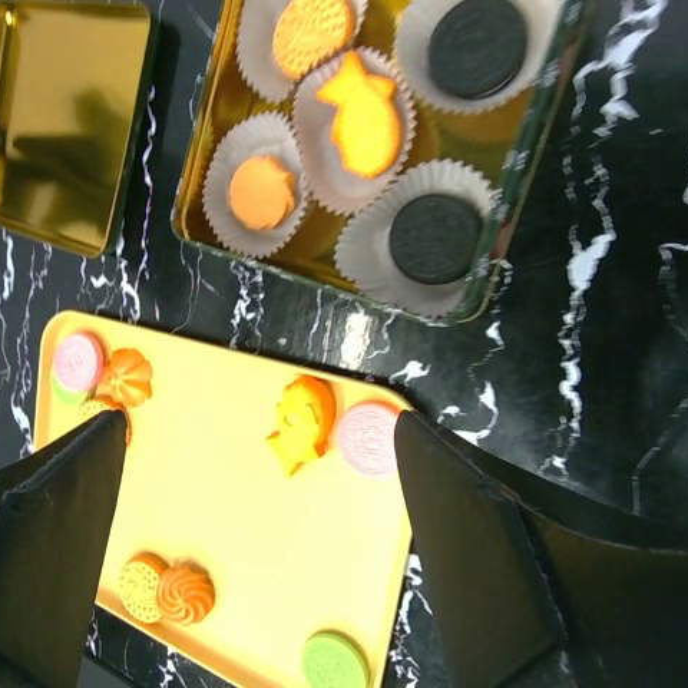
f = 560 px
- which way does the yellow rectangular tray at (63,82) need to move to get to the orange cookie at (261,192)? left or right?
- right
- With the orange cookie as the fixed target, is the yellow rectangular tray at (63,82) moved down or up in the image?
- down
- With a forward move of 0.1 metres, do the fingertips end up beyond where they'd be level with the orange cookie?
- nope
